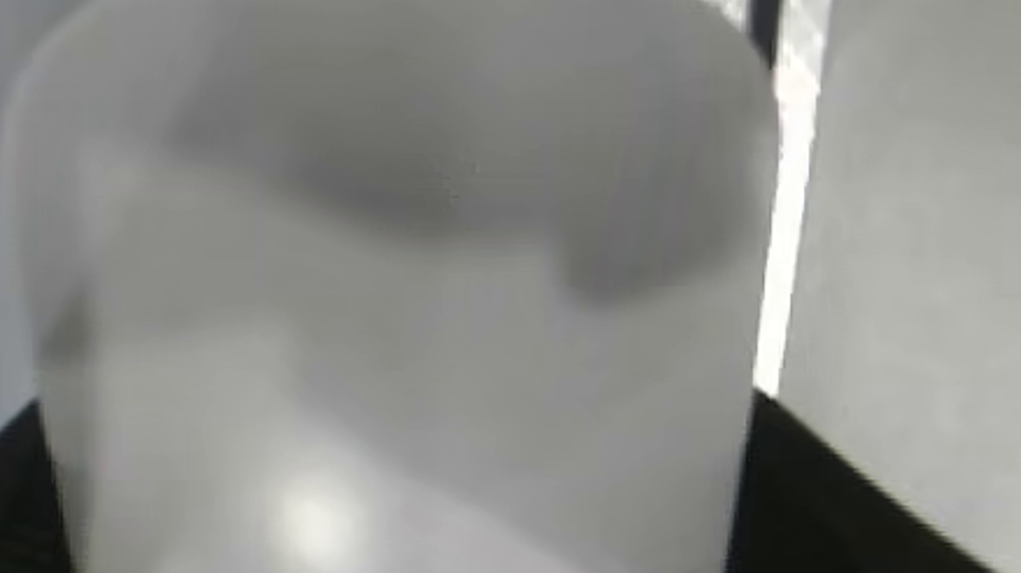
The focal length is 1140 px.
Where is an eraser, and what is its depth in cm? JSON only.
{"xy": [395, 373], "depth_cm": 9.4}
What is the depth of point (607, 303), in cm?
9.3
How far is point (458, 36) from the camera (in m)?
0.085
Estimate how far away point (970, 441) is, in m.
0.164
